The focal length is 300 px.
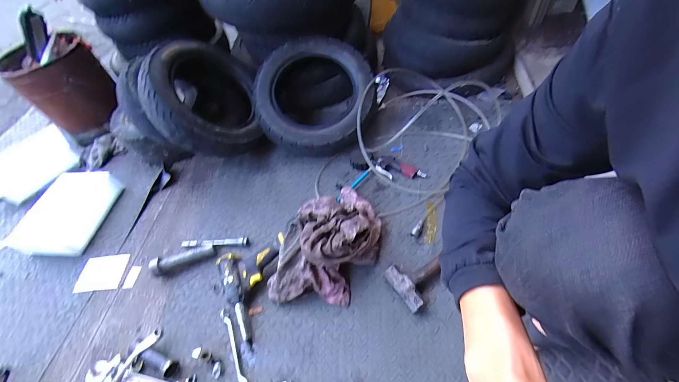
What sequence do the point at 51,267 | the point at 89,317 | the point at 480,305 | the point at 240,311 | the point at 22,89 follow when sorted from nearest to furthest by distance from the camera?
1. the point at 480,305
2. the point at 240,311
3. the point at 89,317
4. the point at 51,267
5. the point at 22,89

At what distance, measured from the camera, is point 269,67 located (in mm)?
917

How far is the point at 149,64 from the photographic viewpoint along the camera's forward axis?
0.80 m

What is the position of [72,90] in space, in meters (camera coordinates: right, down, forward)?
(-0.911, -0.342, 1.037)

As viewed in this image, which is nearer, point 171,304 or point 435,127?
point 171,304

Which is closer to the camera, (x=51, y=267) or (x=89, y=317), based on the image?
(x=89, y=317)

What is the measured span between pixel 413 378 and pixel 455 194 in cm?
42.4

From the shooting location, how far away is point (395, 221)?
807mm

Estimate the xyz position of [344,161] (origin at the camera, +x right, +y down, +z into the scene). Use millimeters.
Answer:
(15, -94, 968)

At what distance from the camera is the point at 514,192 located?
0.32m

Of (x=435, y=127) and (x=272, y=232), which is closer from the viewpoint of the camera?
(x=272, y=232)

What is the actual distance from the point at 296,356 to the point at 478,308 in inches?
19.27

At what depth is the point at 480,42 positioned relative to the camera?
89.3 cm

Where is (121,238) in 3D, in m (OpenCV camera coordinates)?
(-0.672, 0.145, 0.936)

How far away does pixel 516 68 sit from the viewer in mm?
896

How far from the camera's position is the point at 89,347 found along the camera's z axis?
72.3 centimetres

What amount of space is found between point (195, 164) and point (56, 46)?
56.5cm

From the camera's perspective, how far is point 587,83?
22.8 cm

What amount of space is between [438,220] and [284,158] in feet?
1.69

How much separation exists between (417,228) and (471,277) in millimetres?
454

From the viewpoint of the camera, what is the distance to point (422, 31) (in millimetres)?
817

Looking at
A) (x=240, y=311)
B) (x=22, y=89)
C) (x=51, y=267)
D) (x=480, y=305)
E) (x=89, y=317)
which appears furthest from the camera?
(x=22, y=89)

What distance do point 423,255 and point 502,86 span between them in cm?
59.3
